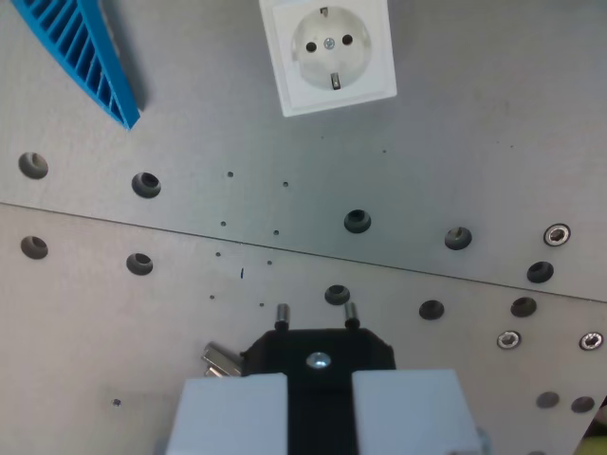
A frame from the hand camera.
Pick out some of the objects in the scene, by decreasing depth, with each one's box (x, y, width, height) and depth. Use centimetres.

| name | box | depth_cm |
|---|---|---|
| metal screw | [579, 333, 24, 18] | 43.7 |
| metal screw | [497, 331, 25, 19] | 43.6 |
| metal screw | [543, 224, 28, 22] | 39.3 |
| blue plastic part | [12, 0, 127, 130] | 31.1 |
| white power socket | [260, 0, 136, 117] | 30.4 |

